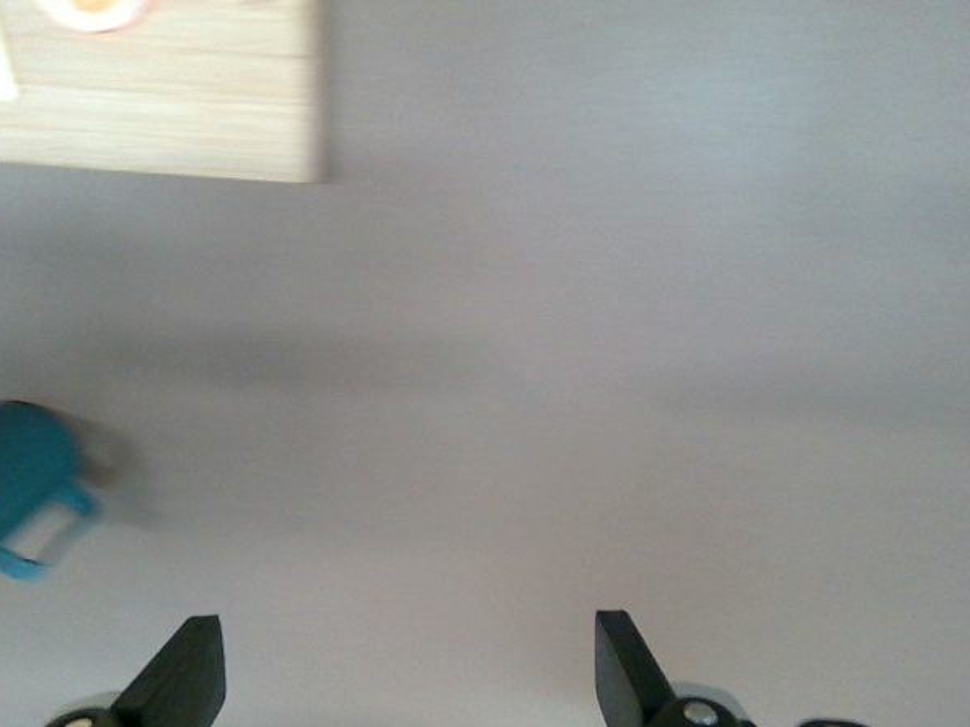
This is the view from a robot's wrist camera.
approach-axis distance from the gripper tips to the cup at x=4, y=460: 0.208 meters.
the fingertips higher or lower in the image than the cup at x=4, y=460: Lower.
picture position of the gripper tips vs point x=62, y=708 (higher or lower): Higher.
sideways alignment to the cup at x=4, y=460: Left 0.251 meters.
